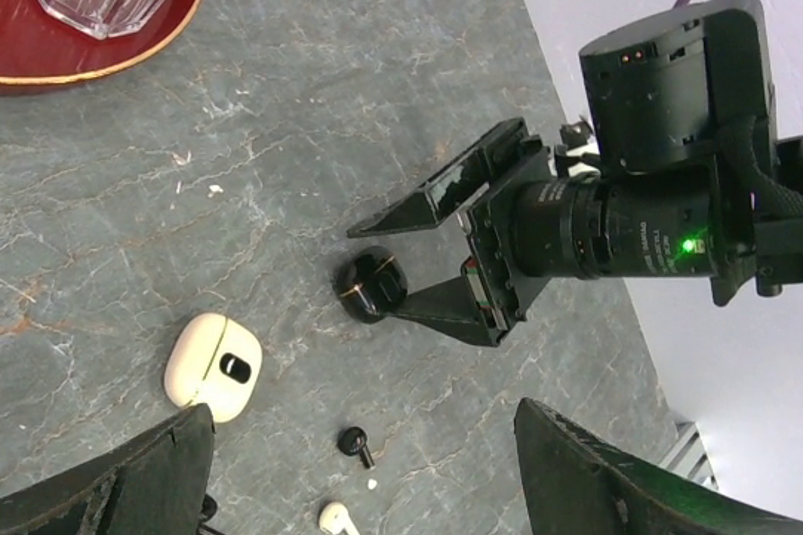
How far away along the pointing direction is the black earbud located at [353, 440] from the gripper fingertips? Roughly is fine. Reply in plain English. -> 100 mm or so.
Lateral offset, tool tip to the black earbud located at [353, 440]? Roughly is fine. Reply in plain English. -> Best guess: 8 mm to the left.
